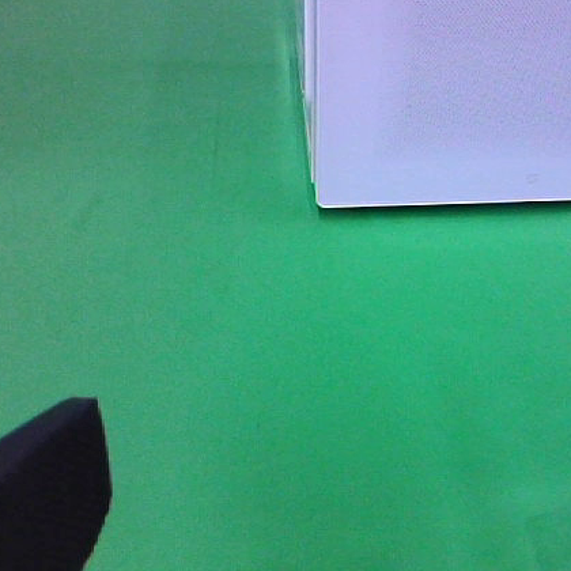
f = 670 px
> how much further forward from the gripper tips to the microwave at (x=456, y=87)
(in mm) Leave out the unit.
386
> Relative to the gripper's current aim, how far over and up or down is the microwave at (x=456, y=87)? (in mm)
right by 60, up by 24
